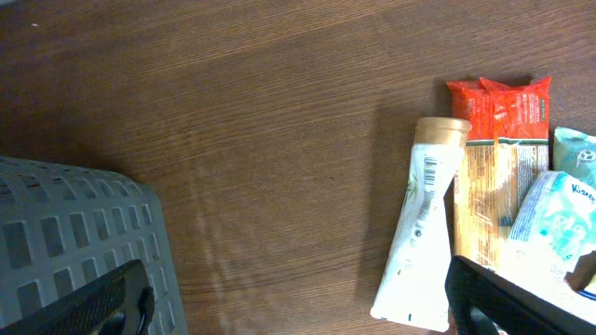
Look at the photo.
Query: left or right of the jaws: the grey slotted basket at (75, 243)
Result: Left.
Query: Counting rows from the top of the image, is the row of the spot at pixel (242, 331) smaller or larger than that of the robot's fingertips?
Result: Larger.
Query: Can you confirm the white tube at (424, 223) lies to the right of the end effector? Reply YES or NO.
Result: YES.
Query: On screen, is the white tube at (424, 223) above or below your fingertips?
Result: Above.
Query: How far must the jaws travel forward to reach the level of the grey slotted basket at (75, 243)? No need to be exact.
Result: 4 inches.
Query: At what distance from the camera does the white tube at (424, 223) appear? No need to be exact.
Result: 12 inches.
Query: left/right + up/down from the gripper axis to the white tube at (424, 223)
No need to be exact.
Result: Right by 5 inches, down by 4 inches.
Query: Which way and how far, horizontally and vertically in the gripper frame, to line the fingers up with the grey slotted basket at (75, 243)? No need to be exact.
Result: Left by 6 inches, down by 3 inches.
